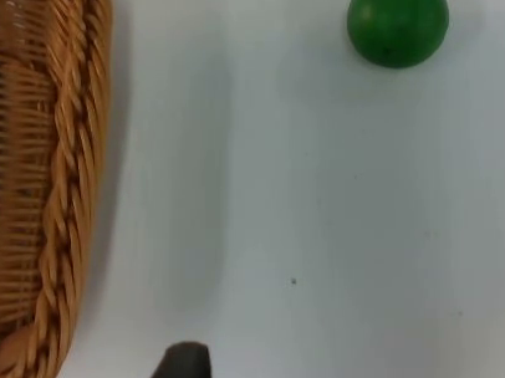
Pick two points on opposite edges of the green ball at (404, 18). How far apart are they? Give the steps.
True size ≈ 4.4 cm
Edges: (347, 18), (448, 18)
Apparent size = 448 - 347 = 101 px
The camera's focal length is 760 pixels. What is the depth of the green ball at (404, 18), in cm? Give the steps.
Distance = focal length · true size / apparent size = 760 · 4.4 / 101 = 33.1 cm
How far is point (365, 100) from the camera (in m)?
0.358
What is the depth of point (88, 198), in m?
0.293
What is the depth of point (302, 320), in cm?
33.5
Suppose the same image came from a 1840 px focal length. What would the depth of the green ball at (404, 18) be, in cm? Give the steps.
Distance = focal length · true size / apparent size = 1840 · 4.4 / 101 = 80.2 cm
